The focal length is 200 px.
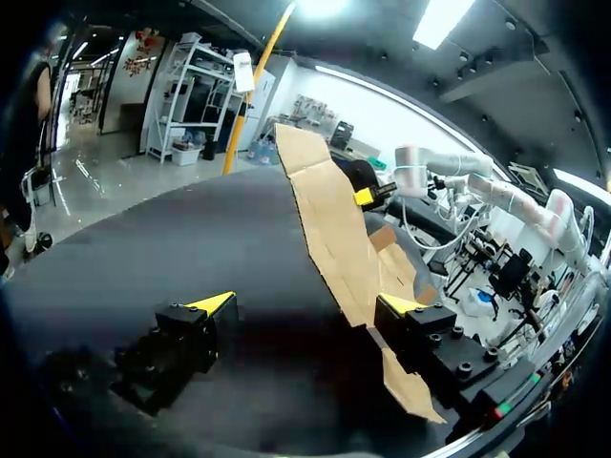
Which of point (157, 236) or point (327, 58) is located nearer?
point (157, 236)

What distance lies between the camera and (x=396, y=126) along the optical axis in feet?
13.42

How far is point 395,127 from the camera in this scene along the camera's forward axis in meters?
4.10

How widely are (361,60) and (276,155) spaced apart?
120.44 inches

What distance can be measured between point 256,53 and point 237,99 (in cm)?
189.5

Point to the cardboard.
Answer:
(329, 219)

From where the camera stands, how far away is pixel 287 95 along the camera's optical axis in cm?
441.1

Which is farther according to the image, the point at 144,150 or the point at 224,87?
the point at 224,87

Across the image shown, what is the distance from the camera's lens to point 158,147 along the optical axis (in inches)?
84.65

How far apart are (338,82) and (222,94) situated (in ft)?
9.24

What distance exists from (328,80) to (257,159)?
9.192 ft

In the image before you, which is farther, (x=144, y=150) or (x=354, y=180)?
(x=144, y=150)

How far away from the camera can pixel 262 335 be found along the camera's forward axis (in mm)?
197

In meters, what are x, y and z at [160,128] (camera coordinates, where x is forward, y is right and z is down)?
(2.050, -2.062, -1.351)

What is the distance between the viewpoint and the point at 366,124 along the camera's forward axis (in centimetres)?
425.2

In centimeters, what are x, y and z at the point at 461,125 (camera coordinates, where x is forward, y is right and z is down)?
(334.1, 370.2, -236.7)

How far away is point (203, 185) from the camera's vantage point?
1.498 ft

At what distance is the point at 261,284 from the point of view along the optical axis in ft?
0.87
